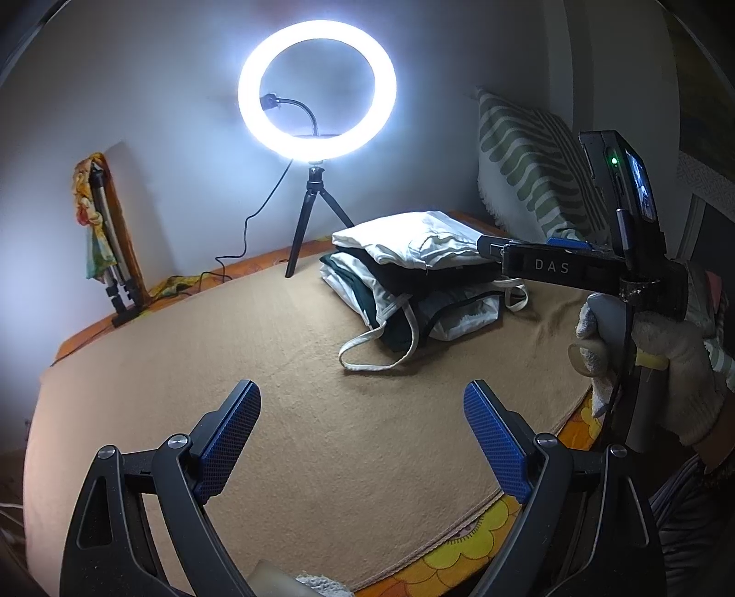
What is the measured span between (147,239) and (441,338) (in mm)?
549

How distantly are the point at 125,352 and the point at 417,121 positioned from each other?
744 mm

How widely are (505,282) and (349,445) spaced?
28.0cm

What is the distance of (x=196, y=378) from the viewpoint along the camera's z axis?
0.947 ft

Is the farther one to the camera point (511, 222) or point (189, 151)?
point (511, 222)

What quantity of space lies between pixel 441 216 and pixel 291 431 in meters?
0.413

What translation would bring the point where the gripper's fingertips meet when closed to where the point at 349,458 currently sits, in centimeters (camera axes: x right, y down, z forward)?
(-1.1, 9.7, 8.6)

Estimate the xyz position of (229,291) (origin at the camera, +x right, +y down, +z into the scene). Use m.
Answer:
(-0.228, -0.022, 0.446)

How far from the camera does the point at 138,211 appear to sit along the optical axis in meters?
0.389

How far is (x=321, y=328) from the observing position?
0.357m

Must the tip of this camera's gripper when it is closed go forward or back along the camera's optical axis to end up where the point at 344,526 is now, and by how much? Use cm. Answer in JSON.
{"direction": "forward", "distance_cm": 3.6}

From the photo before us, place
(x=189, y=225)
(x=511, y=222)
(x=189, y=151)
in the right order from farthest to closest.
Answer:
(x=511, y=222) > (x=189, y=225) > (x=189, y=151)

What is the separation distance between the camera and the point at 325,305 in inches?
15.57

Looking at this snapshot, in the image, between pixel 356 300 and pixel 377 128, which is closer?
pixel 356 300

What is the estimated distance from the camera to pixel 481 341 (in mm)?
312

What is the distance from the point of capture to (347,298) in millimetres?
381

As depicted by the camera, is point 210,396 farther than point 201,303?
No

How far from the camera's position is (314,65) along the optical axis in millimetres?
333

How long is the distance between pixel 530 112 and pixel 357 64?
62.5cm

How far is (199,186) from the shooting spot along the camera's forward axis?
1.430ft

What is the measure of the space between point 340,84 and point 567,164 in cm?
72.2

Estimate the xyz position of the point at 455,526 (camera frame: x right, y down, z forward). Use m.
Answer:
(0.070, 0.167, 0.156)

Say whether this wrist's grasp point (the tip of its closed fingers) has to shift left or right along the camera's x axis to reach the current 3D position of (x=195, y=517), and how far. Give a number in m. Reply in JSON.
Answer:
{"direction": "left", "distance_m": 0.036}

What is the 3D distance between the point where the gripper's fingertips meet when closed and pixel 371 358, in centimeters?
17.9

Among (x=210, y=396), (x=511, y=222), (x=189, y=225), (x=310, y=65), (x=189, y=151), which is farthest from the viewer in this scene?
(x=511, y=222)

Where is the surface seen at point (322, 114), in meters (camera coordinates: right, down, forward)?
(-0.067, -0.315, 0.387)

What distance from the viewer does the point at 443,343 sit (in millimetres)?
317
